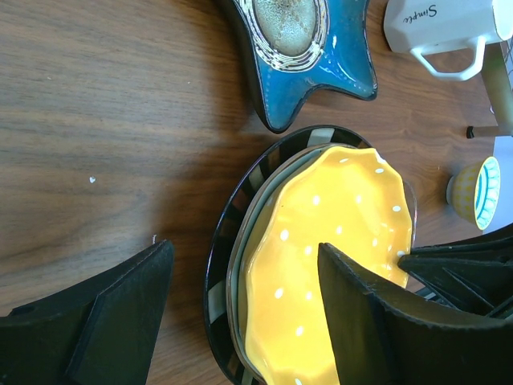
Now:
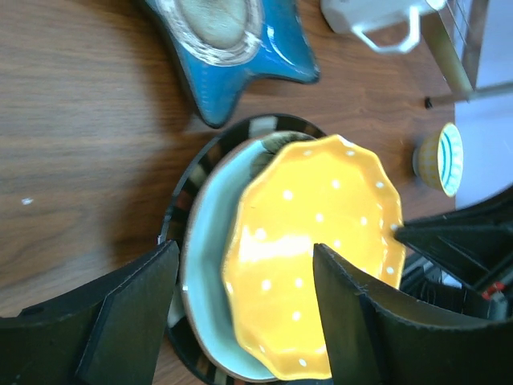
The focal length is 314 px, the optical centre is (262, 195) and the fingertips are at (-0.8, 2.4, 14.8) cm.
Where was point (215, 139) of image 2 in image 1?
[276, 144]
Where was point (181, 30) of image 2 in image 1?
[254, 33]
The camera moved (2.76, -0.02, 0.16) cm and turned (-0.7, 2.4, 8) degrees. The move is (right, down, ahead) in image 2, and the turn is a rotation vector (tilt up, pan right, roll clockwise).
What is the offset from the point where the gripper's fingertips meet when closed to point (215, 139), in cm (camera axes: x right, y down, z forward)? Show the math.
Match in image 1: (276, 144)
Lens distortion: small
With the camera's turn undone = (276, 144) rotated by (0.7, -2.4, -8) degrees = (255, 140)
Shift in x = 255 - 215 = 40 px
Pixels from centre = 255 - 262 = -7 px
Depth = (focal length × move right - pixels from centre × move ahead) / shift = (314 × 2.76 - (-7) × 0.16) / 40 = (866.64 - (-1.12)) / 40 = 867.76 / 40 = 21.7 cm
Right of the camera = (x - centre x) × depth / focal length = (215 - 262) × 21.7 / 314 = -3.2 cm
Down from the camera = (y - centre y) × depth / focal length = (139 - 195) × 21.7 / 314 = -3.9 cm
From the fingertips = (right, down, depth) - fingertips = (-3.2, -3.9, 21.7) - (-0.8, 2.4, 14.8) = (-2.4, -6.3, 6.9) cm
Would closing now pinch that exact spot? no
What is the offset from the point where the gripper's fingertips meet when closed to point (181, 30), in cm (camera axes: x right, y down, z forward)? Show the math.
Match in image 1: (254, 33)
Lens distortion: small
With the camera's turn undone = (254, 33) rotated by (0.7, -2.4, -8) degrees = (218, 31)
Shift in x = 218 - 181 = 37 px
Pixels from centre = 218 - 262 = -44 px
Depth = (focal length × move right - pixels from centre × move ahead) / shift = (314 × 2.76 - (-44) × 0.16) / 37 = (866.64 - (-7.04)) / 37 = 873.68 / 37 = 23.6 cm
Right of the camera = (x - centre x) × depth / focal length = (181 - 262) × 23.6 / 314 = -6.1 cm
Down from the camera = (y - centre y) × depth / focal length = (30 - 195) × 23.6 / 314 = -12.4 cm
From the fingertips = (right, down, depth) - fingertips = (-6.1, -12.4, 23.6) - (-0.8, 2.4, 14.8) = (-5.3, -14.8, 8.8) cm
Would closing now pinch that exact spot? no
